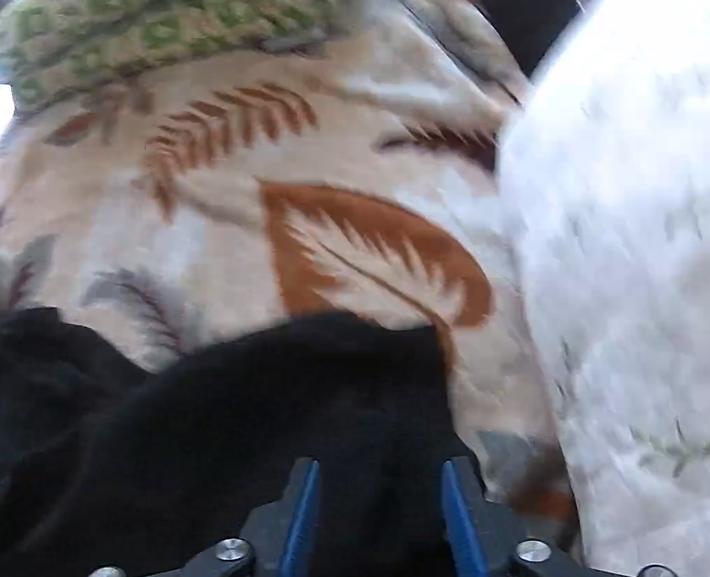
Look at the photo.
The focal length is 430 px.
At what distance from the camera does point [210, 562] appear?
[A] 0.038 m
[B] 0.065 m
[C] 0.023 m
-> B
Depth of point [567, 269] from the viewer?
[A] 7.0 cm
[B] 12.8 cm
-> B
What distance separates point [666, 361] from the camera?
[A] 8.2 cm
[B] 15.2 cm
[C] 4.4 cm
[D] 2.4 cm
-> A
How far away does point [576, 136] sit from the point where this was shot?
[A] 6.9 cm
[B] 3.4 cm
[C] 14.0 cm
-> C
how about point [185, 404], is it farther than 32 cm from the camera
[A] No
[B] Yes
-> A
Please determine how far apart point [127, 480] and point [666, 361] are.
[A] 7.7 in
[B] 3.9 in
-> A
